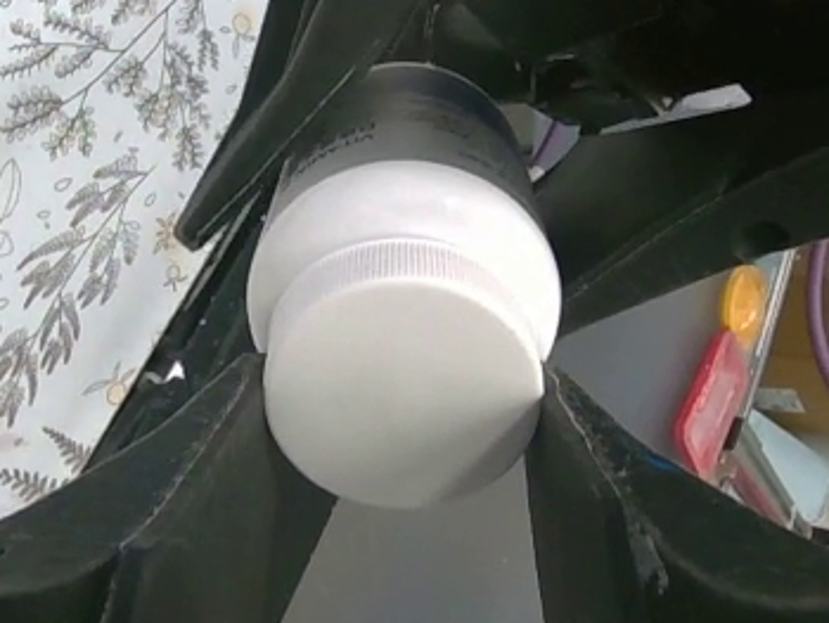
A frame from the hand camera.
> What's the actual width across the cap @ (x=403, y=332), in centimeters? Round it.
roughly 4 centimeters
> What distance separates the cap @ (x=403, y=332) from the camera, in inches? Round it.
roughly 5 inches
